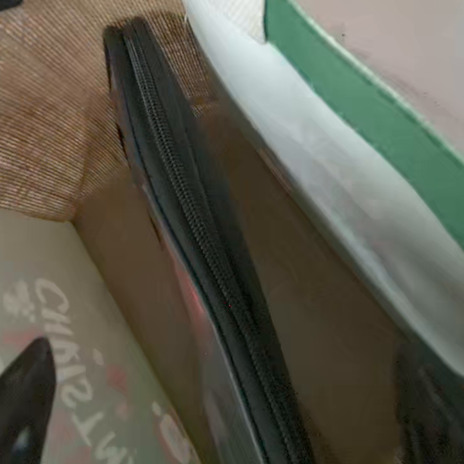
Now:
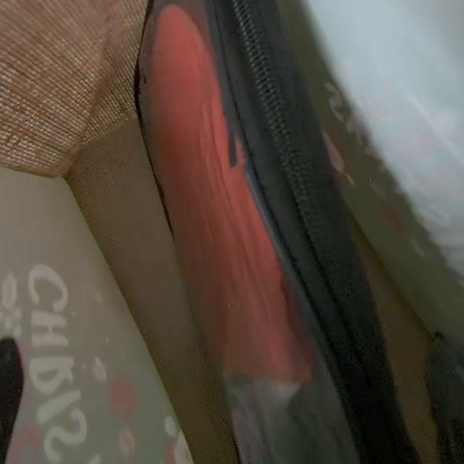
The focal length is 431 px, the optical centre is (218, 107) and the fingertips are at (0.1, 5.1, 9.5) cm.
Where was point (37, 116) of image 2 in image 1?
[40, 171]
